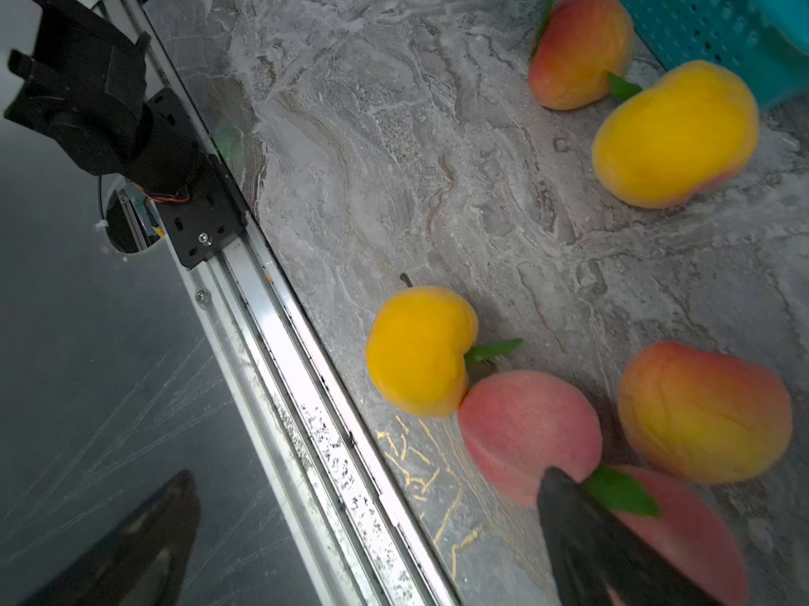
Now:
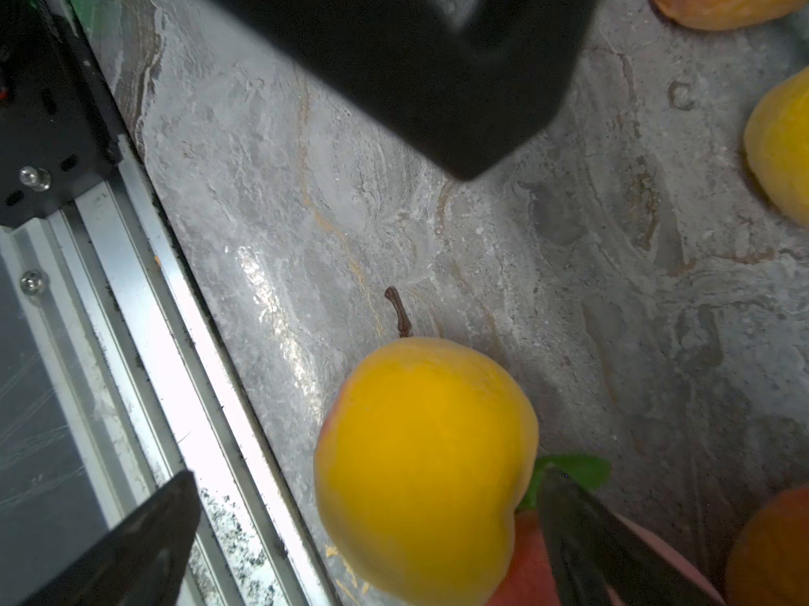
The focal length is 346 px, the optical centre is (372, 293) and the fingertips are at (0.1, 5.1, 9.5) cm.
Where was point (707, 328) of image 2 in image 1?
[595, 272]
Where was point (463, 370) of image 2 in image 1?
[437, 293]
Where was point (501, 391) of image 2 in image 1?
[451, 300]
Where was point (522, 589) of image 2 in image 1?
[475, 399]
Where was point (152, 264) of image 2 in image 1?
[266, 279]
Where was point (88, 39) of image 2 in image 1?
[227, 164]
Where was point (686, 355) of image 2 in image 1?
[584, 290]
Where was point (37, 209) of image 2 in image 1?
[203, 257]
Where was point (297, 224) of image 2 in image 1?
[347, 245]
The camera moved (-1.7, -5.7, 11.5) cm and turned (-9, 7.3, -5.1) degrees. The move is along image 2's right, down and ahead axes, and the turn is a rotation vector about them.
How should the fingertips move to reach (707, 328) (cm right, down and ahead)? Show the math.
Match in image 1: (595, 272)
Lens distortion: small
Corrected for the turn = (595, 272) rotated by (9, -7.3, 5.1) degrees = (543, 237)
Disparity in x = 543 - 707 = -164 px
Pixels from centre = 543 - 372 = 171 px
Depth = (focal length * move right - pixels from centre * move ahead) / disparity = (346 * (-1.7) - 171 * 11.5) / (-164) = (-588.2 - 1966.5) / (-164) = -2554.7 / (-164) = 15.6 cm
Right of the camera = (x - centre x) * depth / focal length = (707 - 372) * 15.6 / 346 = 15.1 cm
Down from the camera = (y - centre y) * depth / focal length = (328 - 293) * 15.6 / 346 = 1.6 cm
Offset = (right, down, depth) - fingertips = (15.1, 1.6, 15.6) - (0.1, 5.1, 9.5) = (15.0, -3.5, 6.1) cm
Between the fingers? no
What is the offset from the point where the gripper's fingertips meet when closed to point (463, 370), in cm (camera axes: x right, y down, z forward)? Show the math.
Match in image 1: (437, 293)
Lens distortion: small
Corrected for the turn = (437, 293) rotated by (9, -7.3, 5.1) degrees = (395, 242)
Disparity in y = 242 - 370 = -128 px
Pixels from centre = 242 - 293 = -51 px
Depth = (focal length * move down - pixels from centre * move ahead) / disparity = (346 * (-5.7) - (-51) * 11.5) / (-128) = (-1972.2 - (-586.5)) / (-128) = -1385.7 / (-128) = 10.8 cm
Right of the camera ~ 2.9 cm
Down from the camera ~ 2.2 cm
Offset = (right, down, depth) - fingertips = (2.9, 2.2, 10.8) - (0.1, 5.1, 9.5) = (2.8, -2.9, 1.3) cm
Between the fingers? no
